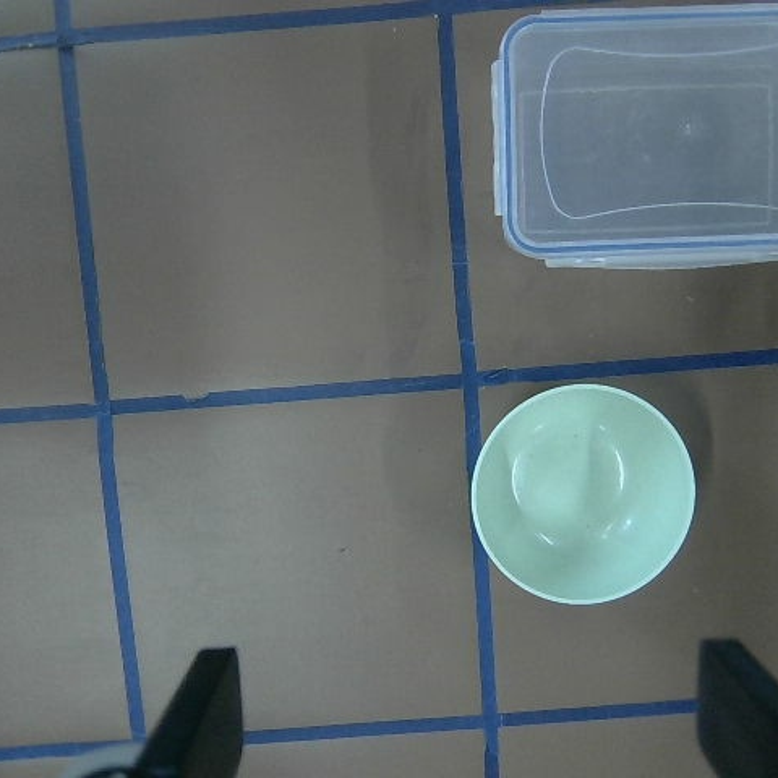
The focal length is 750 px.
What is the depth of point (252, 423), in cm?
50.0
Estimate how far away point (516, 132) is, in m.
0.411
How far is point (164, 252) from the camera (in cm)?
48.9
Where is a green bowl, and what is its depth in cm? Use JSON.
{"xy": [584, 490], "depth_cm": 49.8}
